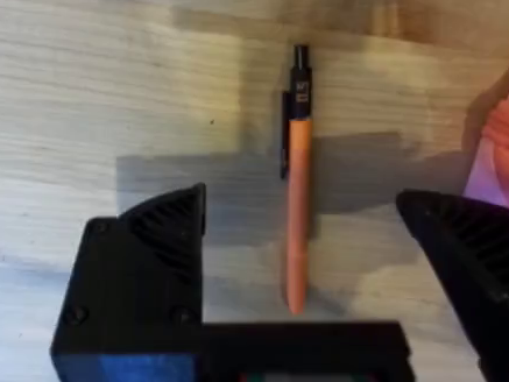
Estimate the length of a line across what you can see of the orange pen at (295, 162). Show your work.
Actual size ≈ 14.2 cm
Edge pixels: (291, 311), (299, 46)
Size in the image = √((299 − 291)² + (311 − 46)²) = 265 px
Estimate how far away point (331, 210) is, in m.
0.23
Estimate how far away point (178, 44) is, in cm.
19.7
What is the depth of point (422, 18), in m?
0.20
